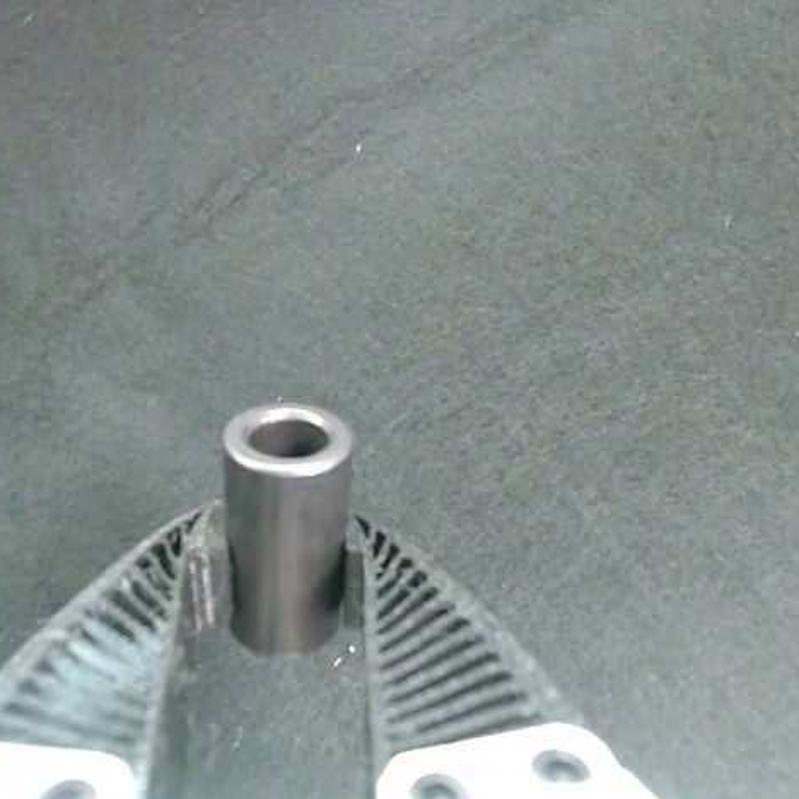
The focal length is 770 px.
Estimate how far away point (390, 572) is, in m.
0.111
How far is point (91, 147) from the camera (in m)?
0.208
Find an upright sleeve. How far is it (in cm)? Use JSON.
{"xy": [289, 485], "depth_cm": 10.8}
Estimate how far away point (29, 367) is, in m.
0.186
